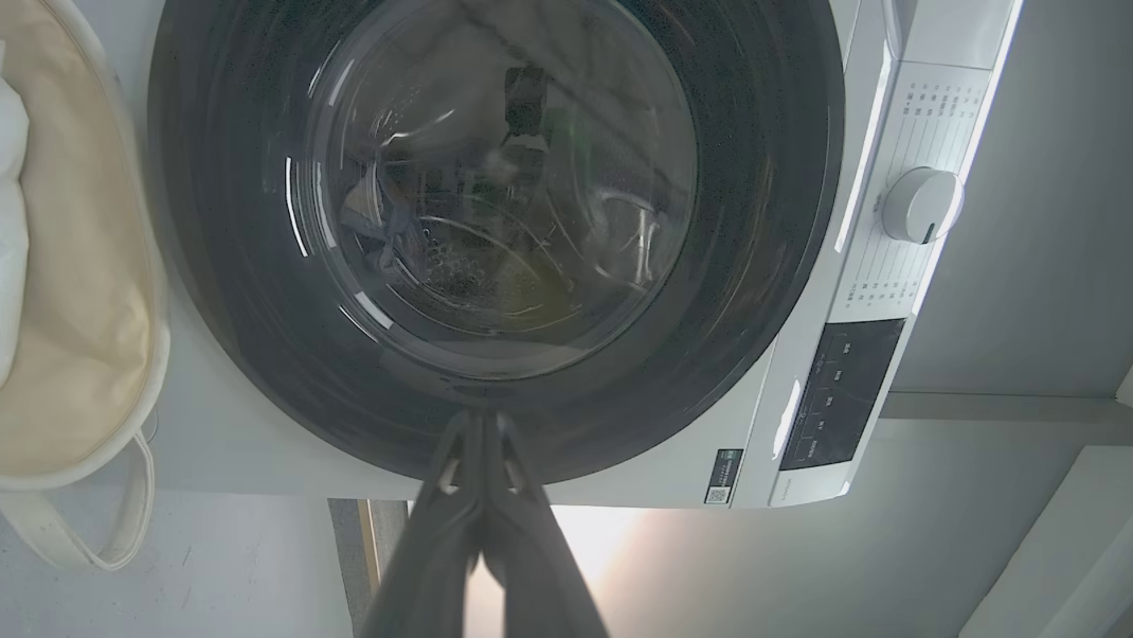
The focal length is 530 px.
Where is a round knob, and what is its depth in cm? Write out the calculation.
Pixel: (921, 202)
Edge pixels: (908, 241), (926, 167)
Span in the image = √((926 - 908)² + (241 - 167)²) = 76 px
Actual span ≈ 5.9 cm
Distance from the camera = focal length × actual span / span in the image = 530 × 5.9 / 76 = 41.1 cm
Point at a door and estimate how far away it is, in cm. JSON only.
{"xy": [771, 212], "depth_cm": 37.8}
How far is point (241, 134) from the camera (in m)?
0.369
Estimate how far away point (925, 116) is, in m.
0.388
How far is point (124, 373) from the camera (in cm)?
39.4
